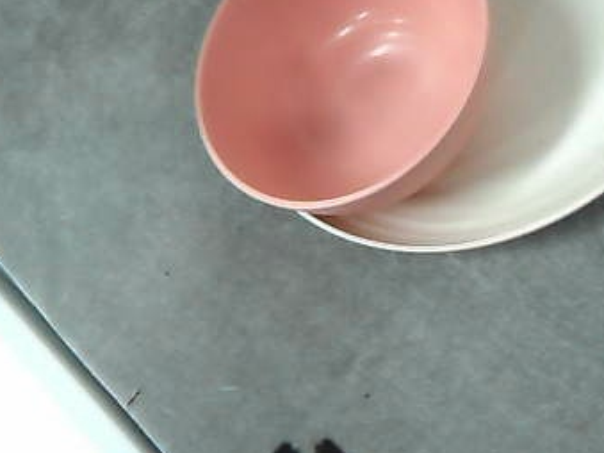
Measured from the camera, the spot at pixel (184, 204) is 39 centimetres away.
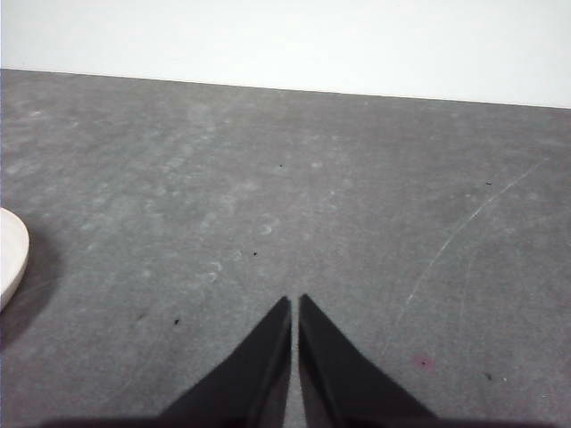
Measured from the camera, the spot at pixel (462, 300) is 29 centimetres away.
